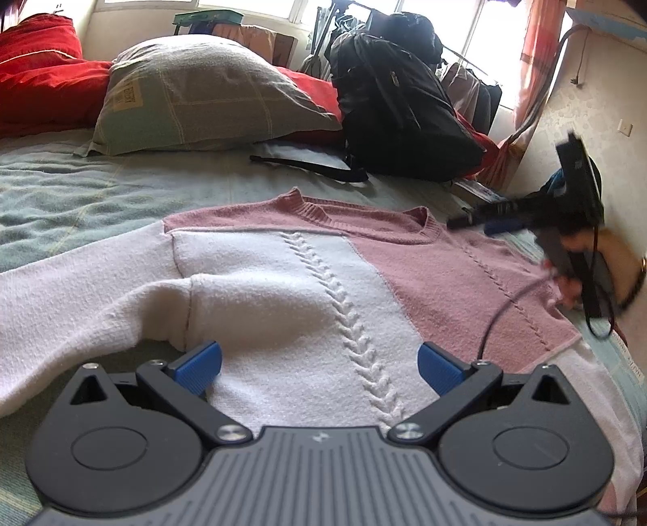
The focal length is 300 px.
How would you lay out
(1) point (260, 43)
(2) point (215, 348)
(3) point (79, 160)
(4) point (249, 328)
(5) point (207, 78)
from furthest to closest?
(1) point (260, 43) > (5) point (207, 78) > (3) point (79, 160) > (4) point (249, 328) > (2) point (215, 348)

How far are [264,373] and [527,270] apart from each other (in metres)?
0.432

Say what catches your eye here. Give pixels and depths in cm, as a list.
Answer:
- pillow (194, 89): 40.5 cm

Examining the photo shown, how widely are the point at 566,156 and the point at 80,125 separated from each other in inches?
30.76

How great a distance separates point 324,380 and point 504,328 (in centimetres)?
20.1

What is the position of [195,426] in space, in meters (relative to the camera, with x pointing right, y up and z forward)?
(-0.030, -0.037, 0.062)

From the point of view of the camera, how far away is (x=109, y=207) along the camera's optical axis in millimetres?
246

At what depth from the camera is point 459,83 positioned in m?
1.555

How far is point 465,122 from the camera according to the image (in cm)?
87.0

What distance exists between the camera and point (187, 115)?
401 millimetres

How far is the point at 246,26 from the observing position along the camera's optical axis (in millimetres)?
1182

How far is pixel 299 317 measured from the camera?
0.614ft

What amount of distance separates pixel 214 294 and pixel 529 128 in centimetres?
223.9

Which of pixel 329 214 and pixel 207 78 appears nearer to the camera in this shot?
pixel 329 214

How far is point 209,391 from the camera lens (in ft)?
0.423

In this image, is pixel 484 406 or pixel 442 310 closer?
pixel 484 406

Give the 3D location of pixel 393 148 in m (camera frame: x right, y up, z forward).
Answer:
(0.137, 0.235, 0.522)

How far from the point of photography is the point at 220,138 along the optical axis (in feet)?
1.458
